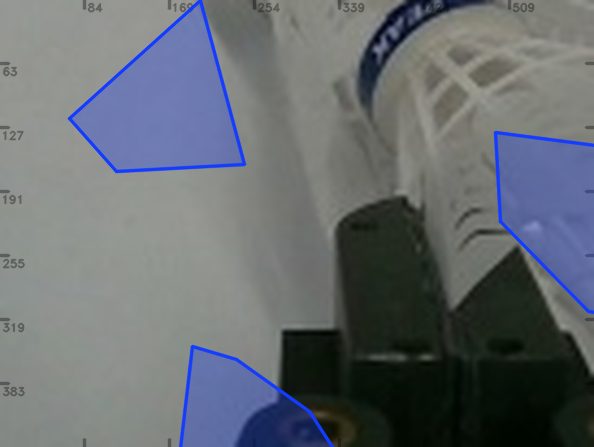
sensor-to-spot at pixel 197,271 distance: 6 inches
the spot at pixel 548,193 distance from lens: 4 inches
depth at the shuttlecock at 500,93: 4 inches
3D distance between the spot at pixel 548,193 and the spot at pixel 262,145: 3 inches
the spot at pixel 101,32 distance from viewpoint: 7 inches
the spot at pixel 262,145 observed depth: 6 inches
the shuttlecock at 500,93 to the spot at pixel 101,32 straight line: 4 inches
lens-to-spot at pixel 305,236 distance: 6 inches
